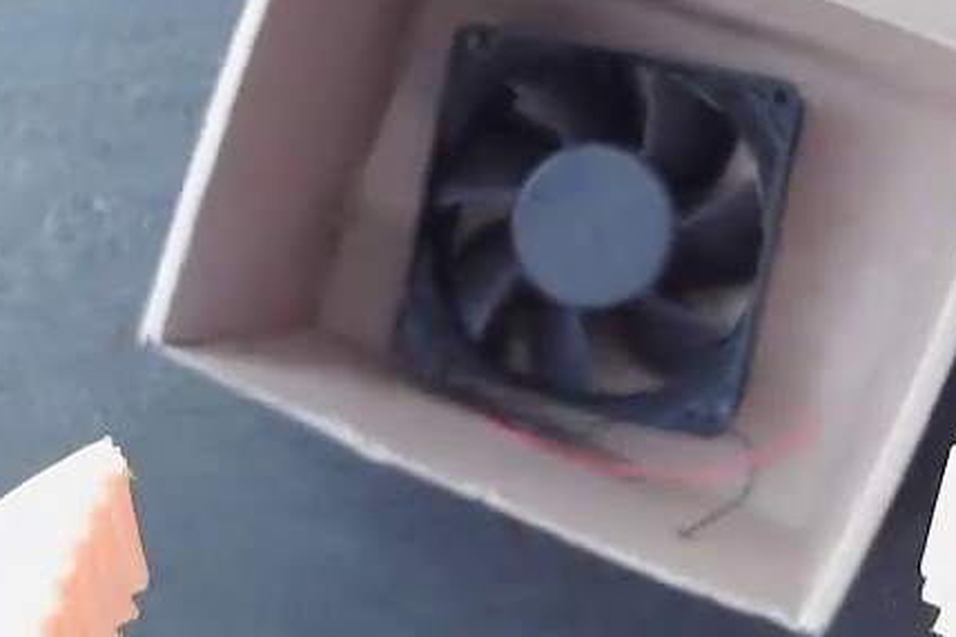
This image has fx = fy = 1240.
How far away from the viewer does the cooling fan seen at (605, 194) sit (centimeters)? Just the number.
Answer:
31.3
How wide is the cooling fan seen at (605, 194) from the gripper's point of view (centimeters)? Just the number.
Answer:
9.1
